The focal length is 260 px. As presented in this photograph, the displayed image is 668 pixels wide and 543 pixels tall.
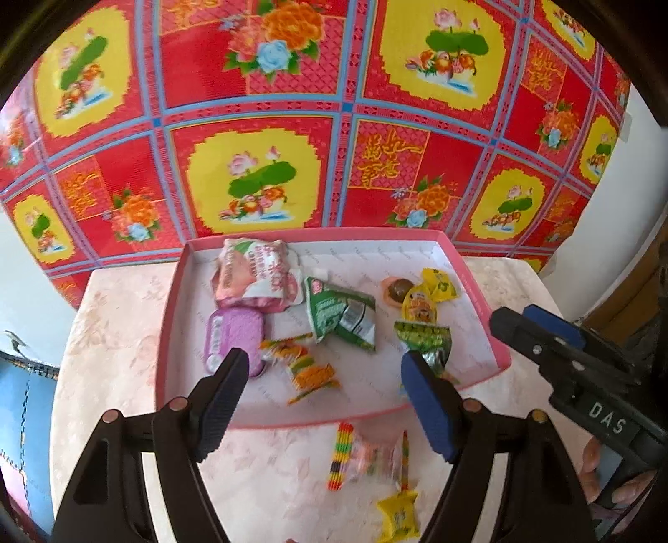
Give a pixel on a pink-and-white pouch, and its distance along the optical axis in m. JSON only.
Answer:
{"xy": [255, 272], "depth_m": 0.210}

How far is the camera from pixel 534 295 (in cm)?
26.2

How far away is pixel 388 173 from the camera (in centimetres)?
21.0

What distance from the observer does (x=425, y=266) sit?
0.900ft

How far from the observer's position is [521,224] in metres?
0.26

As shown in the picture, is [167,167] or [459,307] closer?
[167,167]

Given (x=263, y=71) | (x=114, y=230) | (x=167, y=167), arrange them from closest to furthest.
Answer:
1. (x=263, y=71)
2. (x=167, y=167)
3. (x=114, y=230)

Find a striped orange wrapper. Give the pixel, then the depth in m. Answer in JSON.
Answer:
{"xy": [305, 368], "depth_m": 0.169}

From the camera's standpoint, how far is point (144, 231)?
0.698ft

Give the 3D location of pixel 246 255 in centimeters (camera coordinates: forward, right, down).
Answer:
(21.8, -6.8, -2.5)

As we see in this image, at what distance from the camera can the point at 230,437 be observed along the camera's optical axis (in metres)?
0.15

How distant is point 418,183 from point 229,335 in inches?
8.47

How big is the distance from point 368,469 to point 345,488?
0.03m

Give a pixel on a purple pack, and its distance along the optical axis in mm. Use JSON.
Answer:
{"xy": [234, 334], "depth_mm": 184}

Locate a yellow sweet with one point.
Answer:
[399,516]

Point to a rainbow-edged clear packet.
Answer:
[368,460]

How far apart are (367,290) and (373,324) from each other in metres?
0.05

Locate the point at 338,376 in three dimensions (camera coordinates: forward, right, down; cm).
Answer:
(18.9, 1.2, 7.2)

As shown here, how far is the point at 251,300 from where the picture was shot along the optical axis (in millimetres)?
203

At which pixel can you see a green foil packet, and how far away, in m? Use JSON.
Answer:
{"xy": [342, 318], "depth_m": 0.191}

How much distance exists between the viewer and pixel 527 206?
239 millimetres

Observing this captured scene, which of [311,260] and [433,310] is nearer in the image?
[433,310]

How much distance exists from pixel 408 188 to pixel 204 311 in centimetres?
22.3
